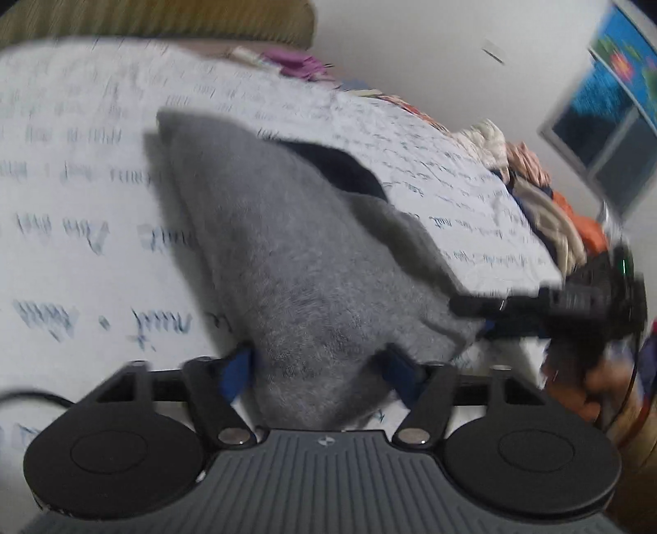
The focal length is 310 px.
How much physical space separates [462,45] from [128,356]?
2.319m

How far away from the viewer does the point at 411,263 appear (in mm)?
220

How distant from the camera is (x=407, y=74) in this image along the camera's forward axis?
1.712m

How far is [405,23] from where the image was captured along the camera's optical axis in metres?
1.504

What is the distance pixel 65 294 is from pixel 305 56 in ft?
3.519

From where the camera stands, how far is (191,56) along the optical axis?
18.07 inches

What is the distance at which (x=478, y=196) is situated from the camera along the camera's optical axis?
62.2cm

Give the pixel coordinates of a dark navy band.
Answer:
(343, 168)

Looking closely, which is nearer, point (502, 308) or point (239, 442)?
point (239, 442)

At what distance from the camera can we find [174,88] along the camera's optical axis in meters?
0.333

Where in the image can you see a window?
(607, 123)

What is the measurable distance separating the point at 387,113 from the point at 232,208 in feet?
2.554

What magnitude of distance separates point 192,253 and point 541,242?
806 mm

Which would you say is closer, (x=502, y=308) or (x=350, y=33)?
(x=502, y=308)

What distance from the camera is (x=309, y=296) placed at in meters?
0.139

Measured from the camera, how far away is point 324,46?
5.785 ft

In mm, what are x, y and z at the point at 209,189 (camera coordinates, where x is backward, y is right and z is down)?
(-163, -67, -50)

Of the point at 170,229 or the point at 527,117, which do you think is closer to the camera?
the point at 170,229

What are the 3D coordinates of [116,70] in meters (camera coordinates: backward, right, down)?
(-0.307, -0.322, -0.318)
